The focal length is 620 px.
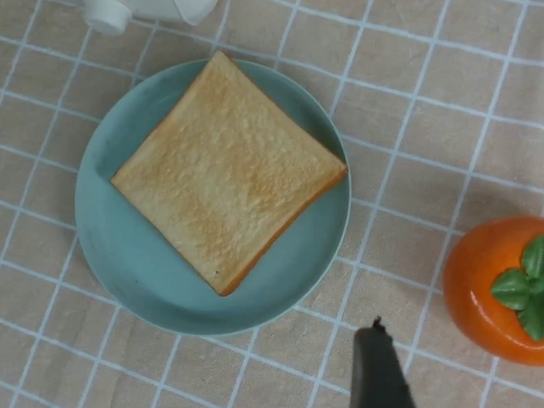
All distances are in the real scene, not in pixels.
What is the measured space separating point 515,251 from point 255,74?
19.9 centimetres

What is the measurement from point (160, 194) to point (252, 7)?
154 millimetres

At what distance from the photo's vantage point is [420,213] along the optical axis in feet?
1.34

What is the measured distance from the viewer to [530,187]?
1.322 ft

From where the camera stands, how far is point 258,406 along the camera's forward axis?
40.0cm

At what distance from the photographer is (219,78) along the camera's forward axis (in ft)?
1.31

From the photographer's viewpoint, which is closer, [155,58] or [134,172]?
[134,172]

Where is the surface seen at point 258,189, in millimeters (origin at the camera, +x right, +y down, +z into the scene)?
(-8, -9, 388)

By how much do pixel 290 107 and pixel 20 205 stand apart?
209 millimetres

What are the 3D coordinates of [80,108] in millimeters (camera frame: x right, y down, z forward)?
(-141, -70, 455)

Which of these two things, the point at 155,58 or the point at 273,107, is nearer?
the point at 273,107

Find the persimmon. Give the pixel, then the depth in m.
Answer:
[527,287], 0.341 m

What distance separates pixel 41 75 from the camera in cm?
46.5

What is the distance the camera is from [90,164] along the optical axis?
43.0cm

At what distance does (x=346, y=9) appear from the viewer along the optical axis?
0.44m

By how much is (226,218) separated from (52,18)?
0.22 m

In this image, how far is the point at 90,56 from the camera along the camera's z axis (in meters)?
0.46

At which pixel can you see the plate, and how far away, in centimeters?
[110,251], 42.5 centimeters
